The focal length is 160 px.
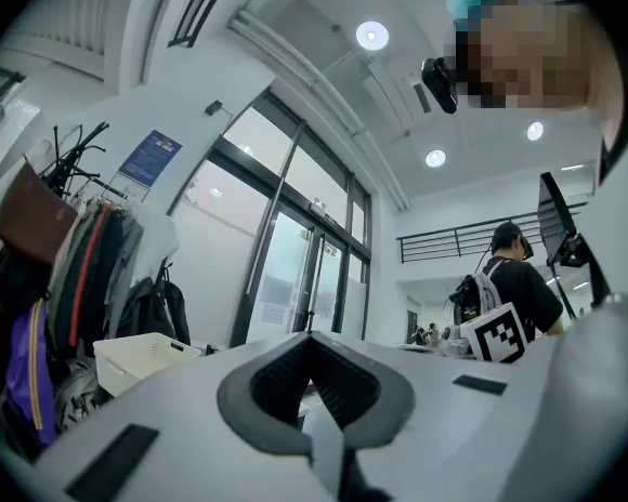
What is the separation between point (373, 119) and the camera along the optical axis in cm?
298.6

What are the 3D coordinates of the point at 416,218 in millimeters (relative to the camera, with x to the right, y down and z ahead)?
(3026, -978, 4393)

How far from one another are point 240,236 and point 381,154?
3561 millimetres

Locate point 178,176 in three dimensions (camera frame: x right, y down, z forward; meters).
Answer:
(-1.065, -0.595, 0.993)

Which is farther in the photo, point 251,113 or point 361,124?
point 361,124

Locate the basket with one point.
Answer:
(141, 359)

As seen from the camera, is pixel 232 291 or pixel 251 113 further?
pixel 251 113

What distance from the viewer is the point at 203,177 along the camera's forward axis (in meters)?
1.39

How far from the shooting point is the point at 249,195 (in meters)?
1.78

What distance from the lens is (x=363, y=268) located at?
138.79 inches

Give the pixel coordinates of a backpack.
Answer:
(487,292)

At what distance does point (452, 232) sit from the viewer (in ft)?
11.80

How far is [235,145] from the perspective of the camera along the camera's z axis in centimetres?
156.5

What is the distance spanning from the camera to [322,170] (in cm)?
291.3

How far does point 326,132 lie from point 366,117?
1.09m

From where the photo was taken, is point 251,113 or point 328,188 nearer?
point 251,113

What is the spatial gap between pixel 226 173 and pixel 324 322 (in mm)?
2369

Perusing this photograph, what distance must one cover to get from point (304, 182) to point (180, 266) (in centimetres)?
205.1

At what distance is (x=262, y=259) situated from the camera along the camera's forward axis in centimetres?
171.5
